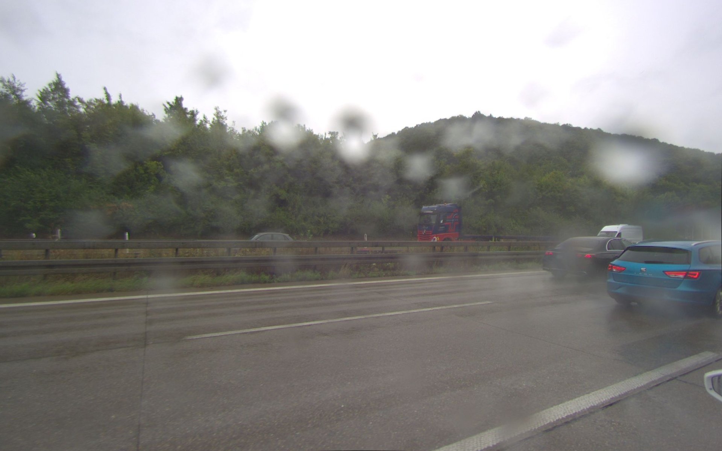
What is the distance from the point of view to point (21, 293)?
7647 mm

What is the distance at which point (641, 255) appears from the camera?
6.24 meters

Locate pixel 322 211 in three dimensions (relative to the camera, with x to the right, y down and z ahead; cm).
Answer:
(-444, -178, 3977)

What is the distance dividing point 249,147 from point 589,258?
3500 cm

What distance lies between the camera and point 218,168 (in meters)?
36.4

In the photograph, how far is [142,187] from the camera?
3340 centimetres

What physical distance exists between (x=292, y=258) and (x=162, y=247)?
371cm

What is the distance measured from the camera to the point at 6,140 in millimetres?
28458

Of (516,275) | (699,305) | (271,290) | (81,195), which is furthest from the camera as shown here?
(81,195)

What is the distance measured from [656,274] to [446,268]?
7807mm

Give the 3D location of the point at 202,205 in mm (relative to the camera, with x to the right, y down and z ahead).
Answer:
(-14157, -1934, 32557)

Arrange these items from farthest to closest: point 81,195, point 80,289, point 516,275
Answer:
1. point 81,195
2. point 516,275
3. point 80,289

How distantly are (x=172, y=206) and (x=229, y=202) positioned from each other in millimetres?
5443

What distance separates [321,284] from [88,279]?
5710mm

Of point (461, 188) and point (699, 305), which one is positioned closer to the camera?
point (699, 305)

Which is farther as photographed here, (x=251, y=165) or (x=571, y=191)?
(x=571, y=191)

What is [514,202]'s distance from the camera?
57832 millimetres

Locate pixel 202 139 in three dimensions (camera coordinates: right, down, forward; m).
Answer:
(-16.73, -8.79, 38.45)

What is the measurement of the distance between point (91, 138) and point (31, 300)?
1257 inches

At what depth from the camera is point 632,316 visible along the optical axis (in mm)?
6214

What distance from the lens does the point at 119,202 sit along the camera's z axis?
29467 mm

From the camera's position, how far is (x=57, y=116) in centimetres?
2944

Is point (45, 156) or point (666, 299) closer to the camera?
point (666, 299)
